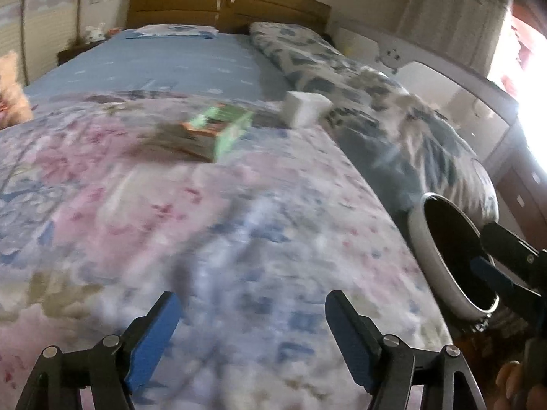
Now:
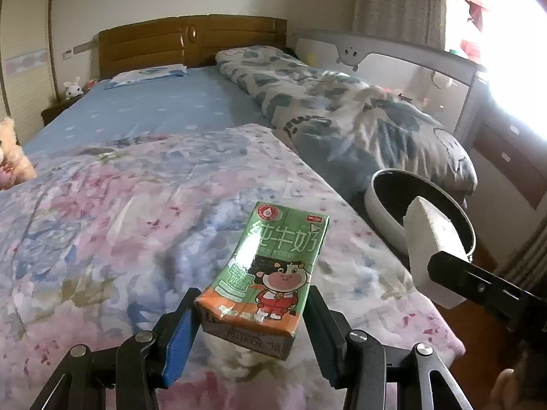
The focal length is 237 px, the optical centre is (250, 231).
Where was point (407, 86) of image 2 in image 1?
[445, 104]
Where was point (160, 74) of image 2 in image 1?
[189, 32]
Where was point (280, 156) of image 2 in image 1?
[326, 149]
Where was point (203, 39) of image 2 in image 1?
[239, 7]
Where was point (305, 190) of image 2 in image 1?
[354, 201]
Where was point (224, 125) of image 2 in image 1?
[254, 96]
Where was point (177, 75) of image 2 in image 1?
[206, 37]
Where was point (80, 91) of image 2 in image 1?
[102, 37]
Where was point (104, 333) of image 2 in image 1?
hidden
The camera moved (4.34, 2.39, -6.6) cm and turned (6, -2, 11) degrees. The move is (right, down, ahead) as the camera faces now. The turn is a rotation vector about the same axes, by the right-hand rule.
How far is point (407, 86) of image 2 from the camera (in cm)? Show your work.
Same point in image 1: (445, 104)
Lens distortion: too large to triangulate
Estimated depth ≈ 76.1 cm
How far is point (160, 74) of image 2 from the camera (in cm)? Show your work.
Same point in image 1: (189, 32)
Lens distortion: too large to triangulate
Estimated depth ≈ 142.9 cm
